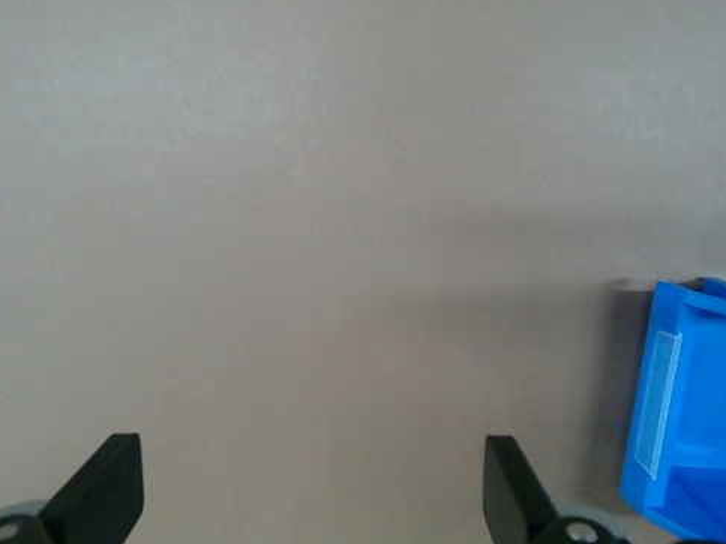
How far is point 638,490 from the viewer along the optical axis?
63.3 centimetres

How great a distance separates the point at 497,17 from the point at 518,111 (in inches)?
3.79

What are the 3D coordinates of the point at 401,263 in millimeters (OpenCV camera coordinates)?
(41, -10, 630)

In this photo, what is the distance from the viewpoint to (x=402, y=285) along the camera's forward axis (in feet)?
2.08

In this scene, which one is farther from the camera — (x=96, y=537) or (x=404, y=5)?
(x=404, y=5)

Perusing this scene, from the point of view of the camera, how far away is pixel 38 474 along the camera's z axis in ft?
2.23

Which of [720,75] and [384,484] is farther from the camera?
[384,484]

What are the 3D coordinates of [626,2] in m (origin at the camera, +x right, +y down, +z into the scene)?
(0.264, -0.270, 0.574)

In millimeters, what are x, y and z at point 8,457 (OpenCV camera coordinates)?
(-417, 219, 677)

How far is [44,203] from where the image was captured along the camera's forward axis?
614mm

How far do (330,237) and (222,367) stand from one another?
19.2 cm

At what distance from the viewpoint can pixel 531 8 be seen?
57.5 cm

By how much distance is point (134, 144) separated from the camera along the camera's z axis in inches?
23.68

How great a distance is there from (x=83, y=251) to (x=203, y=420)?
0.761 ft

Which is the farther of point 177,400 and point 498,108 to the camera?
point 177,400

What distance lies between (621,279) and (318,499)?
425mm

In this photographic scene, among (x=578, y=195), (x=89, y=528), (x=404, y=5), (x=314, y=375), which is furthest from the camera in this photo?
(x=314, y=375)

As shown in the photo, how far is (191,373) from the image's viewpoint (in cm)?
65.6

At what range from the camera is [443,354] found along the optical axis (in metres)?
0.65

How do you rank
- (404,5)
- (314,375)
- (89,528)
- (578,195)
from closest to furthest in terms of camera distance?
(89,528) < (404,5) < (578,195) < (314,375)

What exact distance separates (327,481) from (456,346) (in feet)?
0.72

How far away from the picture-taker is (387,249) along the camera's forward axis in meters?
0.63

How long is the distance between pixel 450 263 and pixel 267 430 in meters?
0.28
